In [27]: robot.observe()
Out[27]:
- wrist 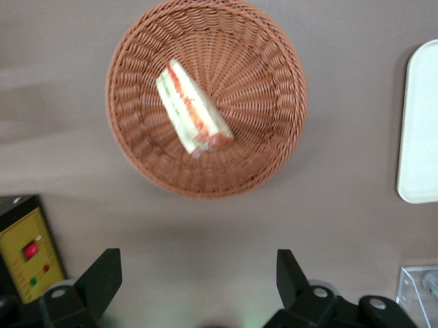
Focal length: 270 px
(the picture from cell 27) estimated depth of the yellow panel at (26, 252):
46.5 centimeters
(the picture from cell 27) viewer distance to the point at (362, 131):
44.0 centimeters
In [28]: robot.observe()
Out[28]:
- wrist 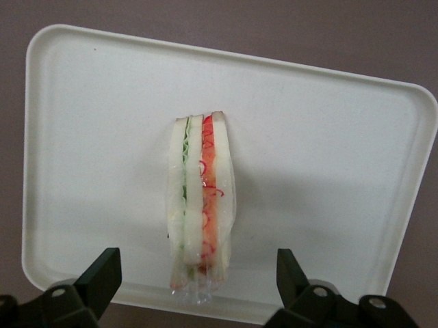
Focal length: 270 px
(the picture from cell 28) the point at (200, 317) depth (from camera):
29.5 centimeters
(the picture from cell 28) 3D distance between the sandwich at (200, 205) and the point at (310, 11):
19.7 centimeters
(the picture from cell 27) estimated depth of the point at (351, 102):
42.5 centimeters
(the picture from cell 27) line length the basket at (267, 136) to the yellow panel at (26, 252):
46.4 centimeters
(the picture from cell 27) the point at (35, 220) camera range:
49.2 centimeters
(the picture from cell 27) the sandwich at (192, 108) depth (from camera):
34.1 centimeters
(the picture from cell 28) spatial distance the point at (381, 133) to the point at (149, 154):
22.6 centimeters
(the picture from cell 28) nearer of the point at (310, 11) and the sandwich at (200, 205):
The sandwich at (200, 205)
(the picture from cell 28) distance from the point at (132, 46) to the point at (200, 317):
29.1 centimeters
